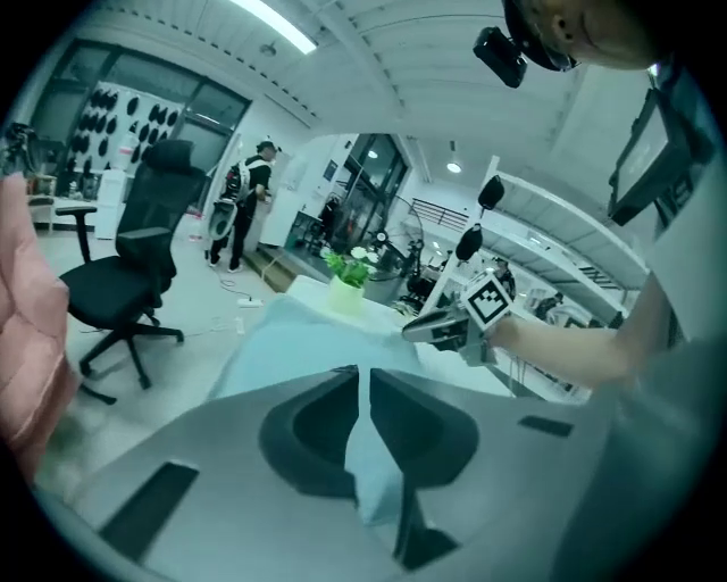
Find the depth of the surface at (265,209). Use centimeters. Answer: 247.6cm
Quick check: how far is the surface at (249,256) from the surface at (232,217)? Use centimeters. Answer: 94.9cm
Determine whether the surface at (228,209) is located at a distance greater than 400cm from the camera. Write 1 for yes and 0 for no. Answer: 0
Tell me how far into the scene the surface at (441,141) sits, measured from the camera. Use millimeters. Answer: 4035mm
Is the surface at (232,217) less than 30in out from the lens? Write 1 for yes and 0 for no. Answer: 0
